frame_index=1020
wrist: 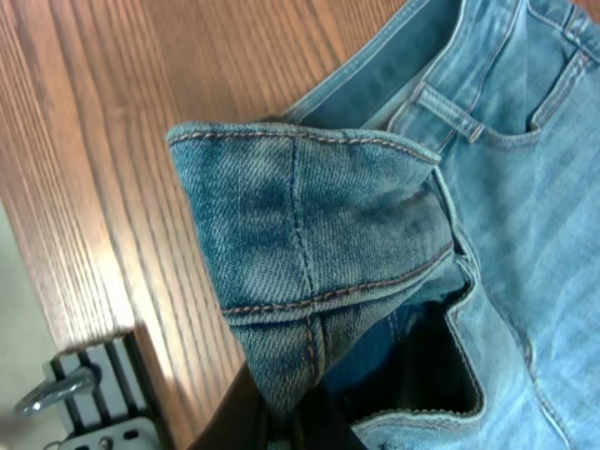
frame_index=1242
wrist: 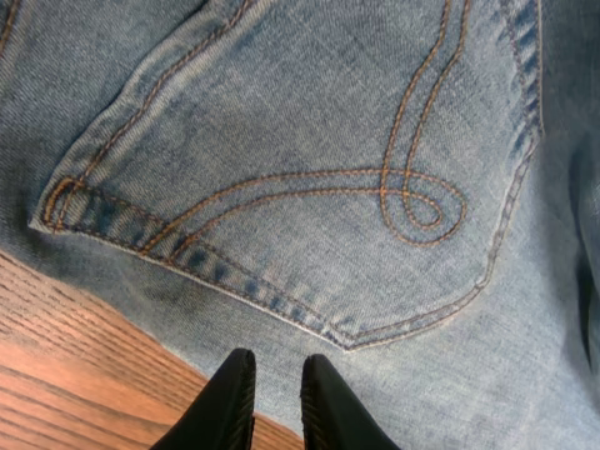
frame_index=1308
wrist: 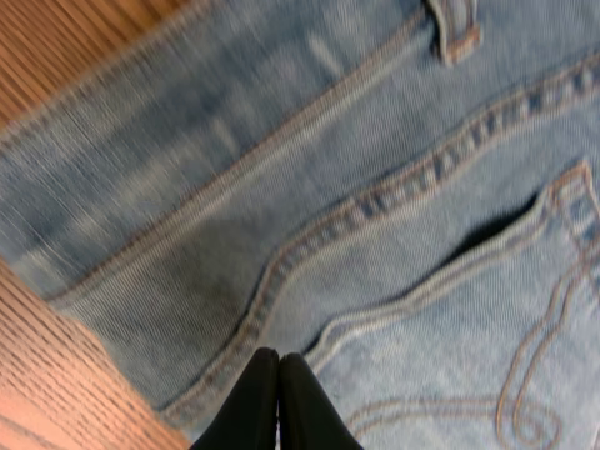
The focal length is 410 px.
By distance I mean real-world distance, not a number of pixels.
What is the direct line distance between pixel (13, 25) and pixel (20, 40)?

0.5 centimeters

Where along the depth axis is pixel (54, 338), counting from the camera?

15.8 centimeters

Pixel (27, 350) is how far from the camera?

15.7 centimeters

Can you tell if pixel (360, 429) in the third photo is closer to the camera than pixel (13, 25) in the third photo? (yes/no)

no

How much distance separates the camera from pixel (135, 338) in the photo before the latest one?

15.9 centimeters

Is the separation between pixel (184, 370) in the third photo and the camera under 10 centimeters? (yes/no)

no

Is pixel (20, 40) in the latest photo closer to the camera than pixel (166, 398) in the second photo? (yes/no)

yes

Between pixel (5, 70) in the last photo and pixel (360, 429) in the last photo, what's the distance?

20.6 centimeters

